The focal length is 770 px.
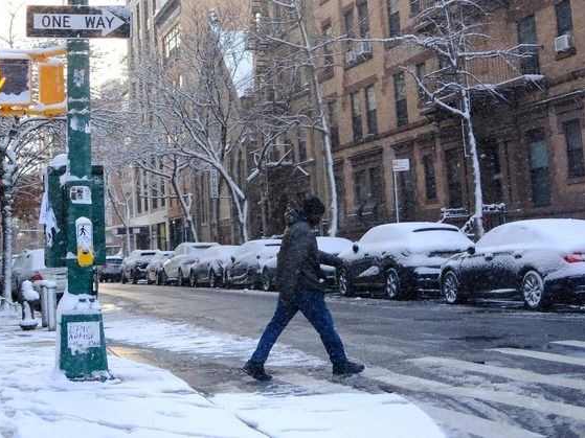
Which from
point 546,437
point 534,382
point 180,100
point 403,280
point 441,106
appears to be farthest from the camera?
point 180,100

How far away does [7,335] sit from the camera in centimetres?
1302

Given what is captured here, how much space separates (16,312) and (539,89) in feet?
53.4

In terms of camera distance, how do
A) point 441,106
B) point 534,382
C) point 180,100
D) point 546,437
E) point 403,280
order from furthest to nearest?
point 180,100
point 441,106
point 403,280
point 534,382
point 546,437

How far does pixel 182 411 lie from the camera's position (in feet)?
19.5

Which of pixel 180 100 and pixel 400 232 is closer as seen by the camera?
pixel 400 232

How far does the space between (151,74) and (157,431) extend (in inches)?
1194

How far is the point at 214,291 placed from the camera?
84.6 ft

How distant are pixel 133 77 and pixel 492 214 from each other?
64.1ft

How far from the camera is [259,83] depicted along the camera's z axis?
35.8 meters

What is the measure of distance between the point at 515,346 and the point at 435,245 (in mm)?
8153

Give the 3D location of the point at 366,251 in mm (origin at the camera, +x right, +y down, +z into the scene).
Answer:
(1786, 780, 18514)

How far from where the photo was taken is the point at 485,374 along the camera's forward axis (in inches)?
289

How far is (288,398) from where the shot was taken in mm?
6559

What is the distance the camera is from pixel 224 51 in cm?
3313

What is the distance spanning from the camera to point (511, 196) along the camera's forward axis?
2494 cm

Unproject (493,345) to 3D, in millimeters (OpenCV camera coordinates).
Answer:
(2424, 1528, 9280)

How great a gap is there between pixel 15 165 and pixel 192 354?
12.0 metres

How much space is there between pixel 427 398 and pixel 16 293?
19.5 m

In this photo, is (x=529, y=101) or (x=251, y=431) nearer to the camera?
(x=251, y=431)

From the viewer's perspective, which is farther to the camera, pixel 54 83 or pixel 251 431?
pixel 54 83

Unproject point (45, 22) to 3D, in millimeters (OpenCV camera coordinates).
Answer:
(-2285, -1821, 7160)

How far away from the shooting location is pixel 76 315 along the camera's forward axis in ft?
23.2
